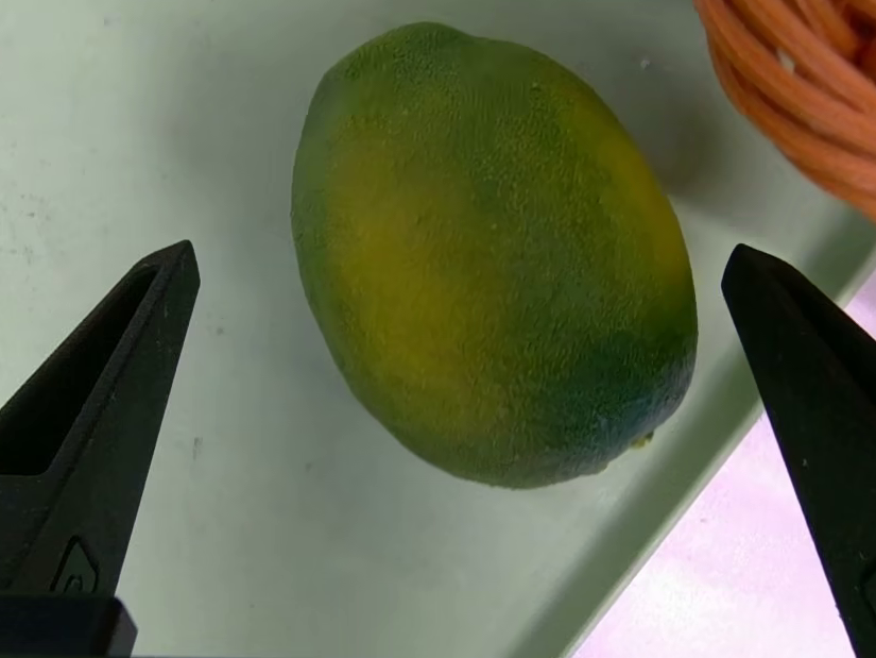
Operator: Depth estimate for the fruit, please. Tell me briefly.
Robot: I'd say 9.9 centimeters.
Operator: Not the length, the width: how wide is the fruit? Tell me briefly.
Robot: That'd be about 5.9 centimeters.
